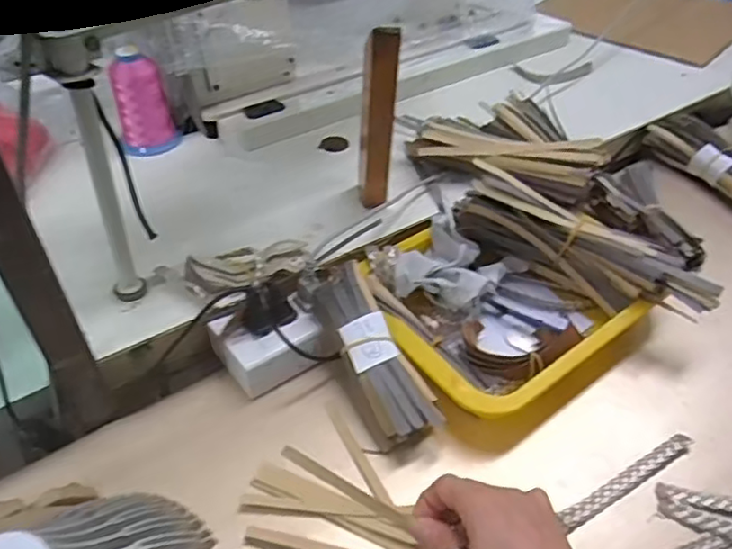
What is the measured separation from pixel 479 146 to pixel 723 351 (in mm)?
296

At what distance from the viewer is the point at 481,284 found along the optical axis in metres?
0.561

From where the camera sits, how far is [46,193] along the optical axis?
25.87 inches

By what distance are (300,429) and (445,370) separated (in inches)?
4.86

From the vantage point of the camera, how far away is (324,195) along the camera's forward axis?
2.217 ft

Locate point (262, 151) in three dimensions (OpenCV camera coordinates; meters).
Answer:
(-0.117, -0.138, 0.721)

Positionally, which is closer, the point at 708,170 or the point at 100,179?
the point at 100,179

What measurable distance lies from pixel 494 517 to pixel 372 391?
0.151m

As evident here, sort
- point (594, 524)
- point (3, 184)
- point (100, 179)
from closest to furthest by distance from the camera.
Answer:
point (3, 184)
point (594, 524)
point (100, 179)

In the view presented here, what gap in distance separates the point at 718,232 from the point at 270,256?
45.0cm

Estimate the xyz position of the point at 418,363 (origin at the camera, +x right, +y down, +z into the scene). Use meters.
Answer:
(0.041, 0.069, 0.502)

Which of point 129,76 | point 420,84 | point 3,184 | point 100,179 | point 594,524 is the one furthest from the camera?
point 420,84

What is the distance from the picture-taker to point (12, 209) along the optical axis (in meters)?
0.368

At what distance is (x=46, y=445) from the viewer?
49.5 cm

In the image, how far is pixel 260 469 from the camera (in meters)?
0.479

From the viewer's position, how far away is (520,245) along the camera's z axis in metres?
0.592

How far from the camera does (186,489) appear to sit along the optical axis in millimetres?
465

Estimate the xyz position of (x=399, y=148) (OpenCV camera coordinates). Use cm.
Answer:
(3.8, -14.2, 72.2)

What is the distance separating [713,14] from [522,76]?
33.7cm

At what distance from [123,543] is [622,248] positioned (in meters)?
0.487

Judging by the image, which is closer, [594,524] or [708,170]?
[594,524]

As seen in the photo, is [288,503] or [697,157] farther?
[697,157]

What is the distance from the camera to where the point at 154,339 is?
0.536 metres
